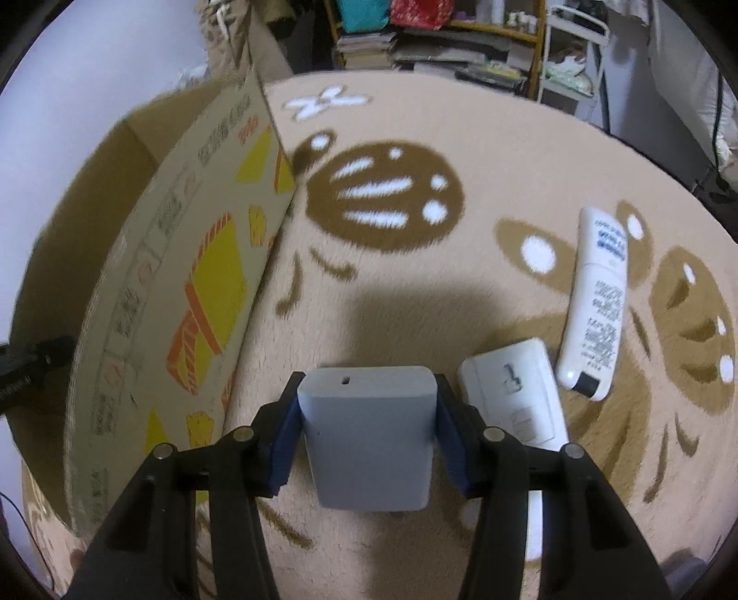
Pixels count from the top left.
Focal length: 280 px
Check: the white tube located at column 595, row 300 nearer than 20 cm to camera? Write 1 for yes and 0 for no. 1
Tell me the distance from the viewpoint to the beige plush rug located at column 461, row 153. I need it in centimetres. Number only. 20.5
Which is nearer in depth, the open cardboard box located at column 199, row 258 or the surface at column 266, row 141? open cardboard box located at column 199, row 258
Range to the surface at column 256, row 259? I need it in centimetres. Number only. 17.3
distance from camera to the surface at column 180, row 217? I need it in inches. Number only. 3.8
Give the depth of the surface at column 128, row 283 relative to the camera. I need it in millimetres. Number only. 75
